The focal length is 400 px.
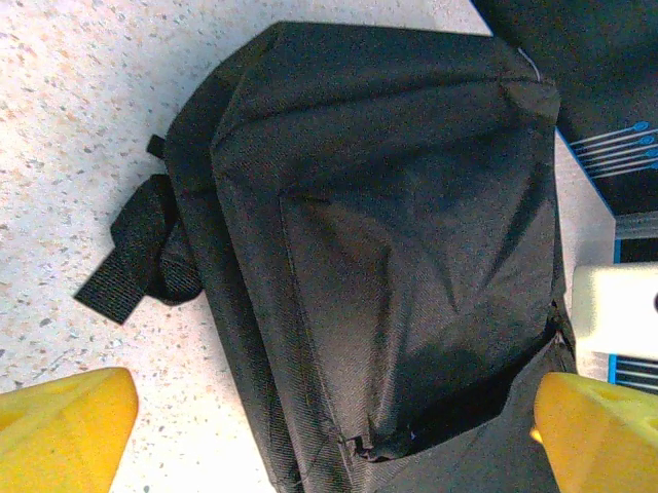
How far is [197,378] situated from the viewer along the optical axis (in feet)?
0.72

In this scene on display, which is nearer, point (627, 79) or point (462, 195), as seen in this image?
point (462, 195)

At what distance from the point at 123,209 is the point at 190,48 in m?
0.10

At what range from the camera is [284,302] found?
183 mm

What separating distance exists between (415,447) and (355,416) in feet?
0.14

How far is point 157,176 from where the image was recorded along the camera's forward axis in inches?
7.93

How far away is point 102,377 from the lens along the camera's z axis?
8.4 centimetres

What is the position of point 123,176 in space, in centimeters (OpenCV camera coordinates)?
(-10.4, -3.5, 20.1)

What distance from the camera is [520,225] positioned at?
0.882 feet

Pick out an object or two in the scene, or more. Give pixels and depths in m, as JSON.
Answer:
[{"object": "short webbing strap", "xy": [140, 262], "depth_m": 0.188}]

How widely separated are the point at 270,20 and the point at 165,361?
0.737 feet

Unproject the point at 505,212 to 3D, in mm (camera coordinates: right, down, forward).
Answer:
(114, -22, 259)

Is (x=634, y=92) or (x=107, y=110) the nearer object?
(x=107, y=110)

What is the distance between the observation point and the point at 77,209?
0.613ft

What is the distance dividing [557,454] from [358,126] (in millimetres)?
160

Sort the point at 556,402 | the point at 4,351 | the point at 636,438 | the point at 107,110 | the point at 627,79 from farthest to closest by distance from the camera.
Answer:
the point at 627,79
the point at 107,110
the point at 4,351
the point at 556,402
the point at 636,438

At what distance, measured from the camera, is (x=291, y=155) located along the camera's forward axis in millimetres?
178

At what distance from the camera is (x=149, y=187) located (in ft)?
0.64
